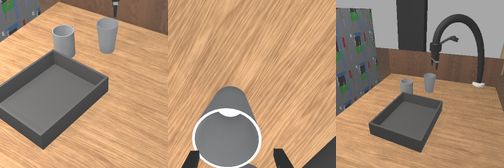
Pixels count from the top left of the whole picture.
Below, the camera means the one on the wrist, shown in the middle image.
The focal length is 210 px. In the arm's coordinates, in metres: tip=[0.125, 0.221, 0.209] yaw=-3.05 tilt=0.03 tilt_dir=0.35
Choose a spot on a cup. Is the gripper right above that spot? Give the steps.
Cup: at (227, 131)
Spot straight below the gripper: (237, 90)
Error right in the picture ≈ -0.016 m
Error up in the picture ≈ -0.050 m
Picture right, in the arm's axes = (cos(yaw), sin(yaw)) = (cos(-3.05), sin(-3.05)) = (-0.996, -0.091)
Picture up, in the arm's axes = (-sin(yaw), cos(yaw)) = (0.091, -0.996)
Move = error right × picture right + error up × picture up = -0.016 × (-0.996, -0.091) + (-0.050) × (0.091, -0.996) = (0.011, 0.051) m
Target = tip + move = (0.125, 0.221) + (0.011, 0.051) = (0.136, 0.272) m
Distance to move = √(0.011² + 0.051²) = 0.052 m
Lined up (within 0.02 m)? 0.052 ≥ 0.02, so no
